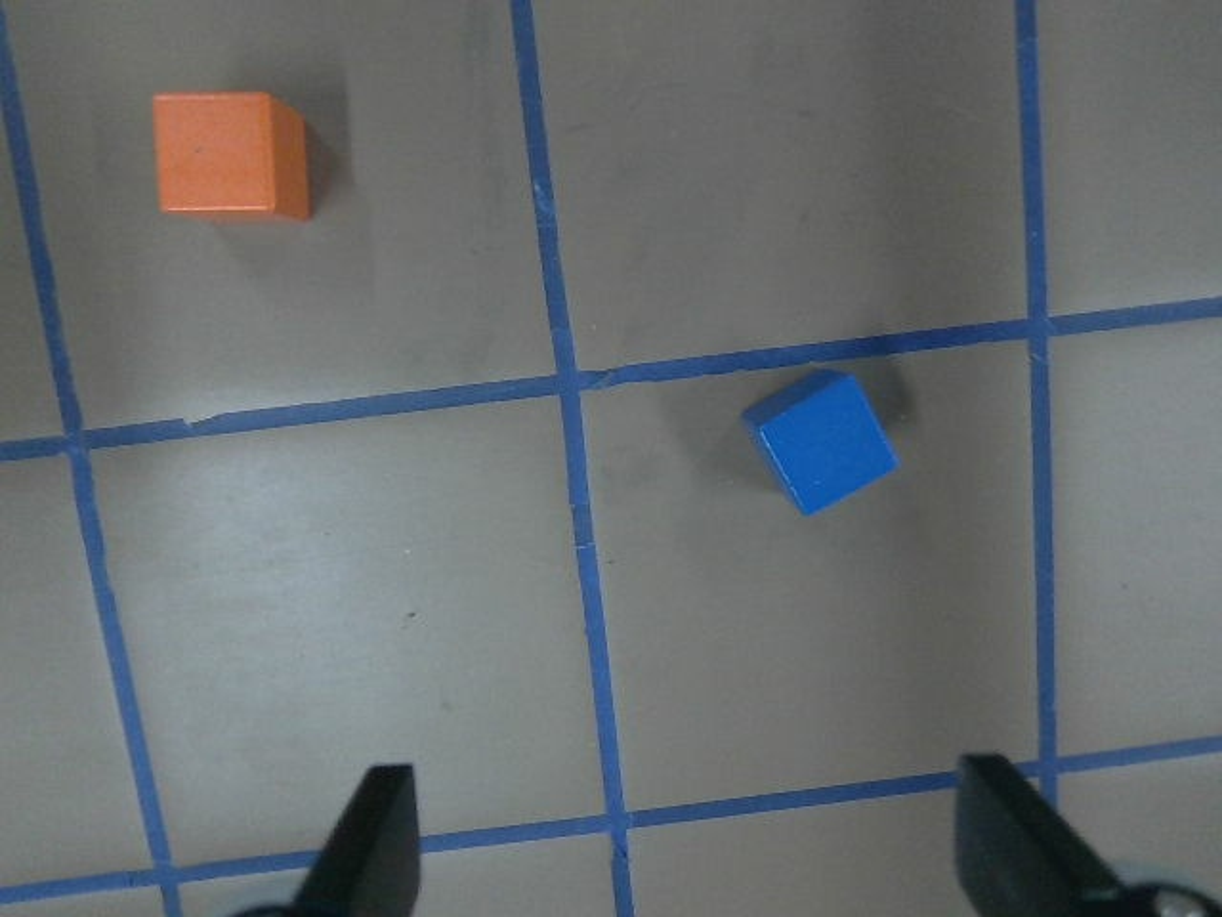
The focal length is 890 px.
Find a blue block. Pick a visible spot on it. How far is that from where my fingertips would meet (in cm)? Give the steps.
Where the fingertips would meet: pixel (680, 778), depth ~ 16.0 cm
Blue block: pixel (816, 430), depth ~ 40.0 cm
Forward = object depth - fingertip depth = 40.0 - 16.0 = 24.0 cm
Right of the fingertips ~ 7.9 cm
Down from the fingertips ~ -7.0 cm
Straight-line distance = sqrt(forward**2 + right**2 + down**2) = sqrt(24.0**2 + 7.9**2 + (-7.0)**2) = 26.2 cm
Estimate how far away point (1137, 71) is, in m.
0.428
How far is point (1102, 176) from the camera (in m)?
0.435
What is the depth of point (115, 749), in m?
0.462
